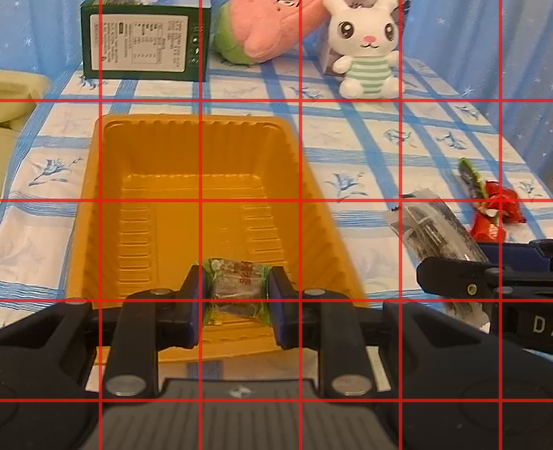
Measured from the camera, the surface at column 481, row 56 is 33.1 inches away.
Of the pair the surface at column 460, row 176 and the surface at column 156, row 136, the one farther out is the surface at column 460, row 176.
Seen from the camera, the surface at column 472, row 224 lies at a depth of 17.2 inches.
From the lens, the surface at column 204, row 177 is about 17.1 inches away.
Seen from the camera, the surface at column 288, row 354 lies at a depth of 12.2 inches.
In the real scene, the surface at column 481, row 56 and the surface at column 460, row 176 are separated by 21.2 inches, point to point.
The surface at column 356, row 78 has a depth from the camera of 23.7 inches.
